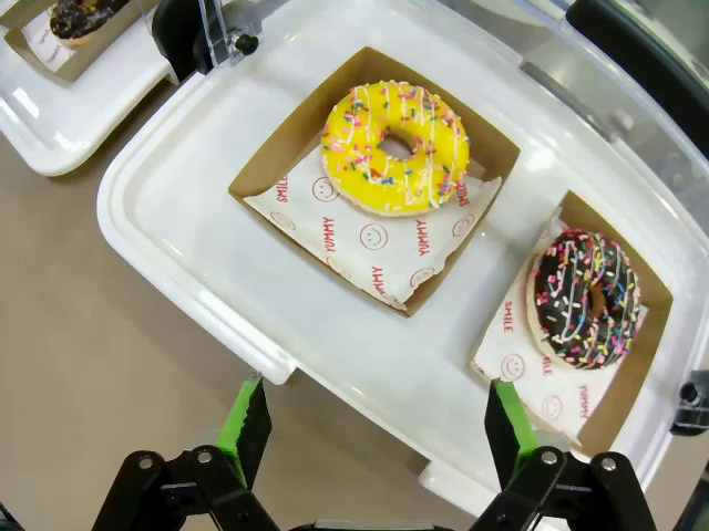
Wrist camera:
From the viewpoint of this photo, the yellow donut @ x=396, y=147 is 25 cm away.
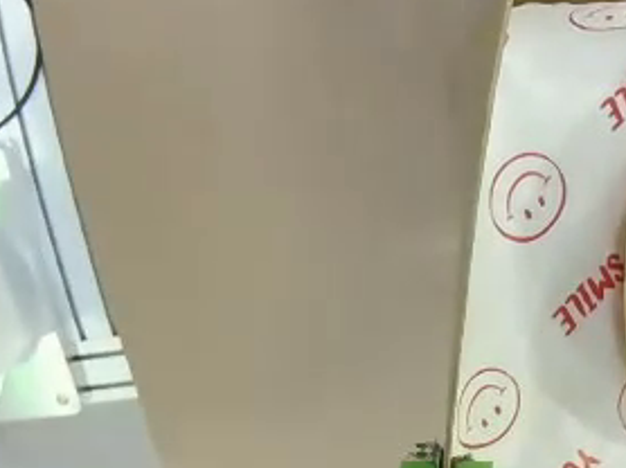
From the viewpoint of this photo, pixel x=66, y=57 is 45 cm away.
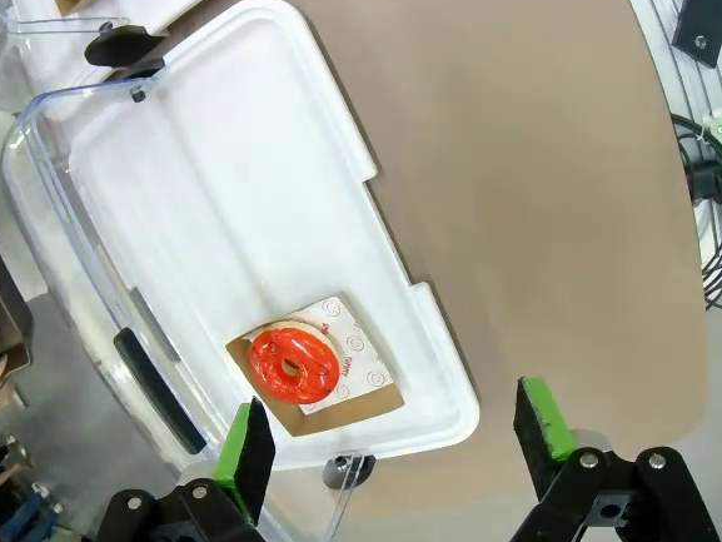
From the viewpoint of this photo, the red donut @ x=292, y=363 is 44 cm away.
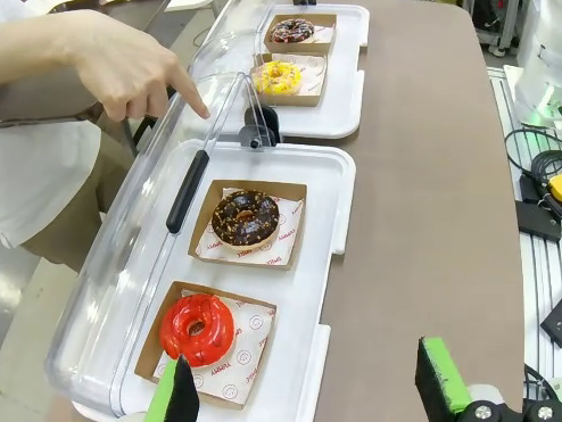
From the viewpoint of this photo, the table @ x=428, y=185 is 59 cm away.
